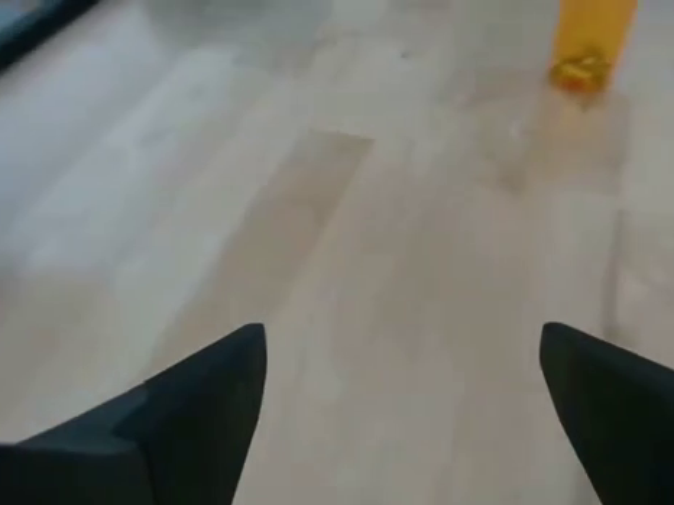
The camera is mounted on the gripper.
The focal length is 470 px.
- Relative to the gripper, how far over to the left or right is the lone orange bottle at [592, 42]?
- 121 millimetres to the right
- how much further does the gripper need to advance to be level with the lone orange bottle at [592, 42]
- about 199 millimetres
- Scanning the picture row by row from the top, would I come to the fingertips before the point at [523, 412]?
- yes
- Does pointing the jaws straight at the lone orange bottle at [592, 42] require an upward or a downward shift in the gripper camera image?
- up
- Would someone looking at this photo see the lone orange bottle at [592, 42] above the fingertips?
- yes
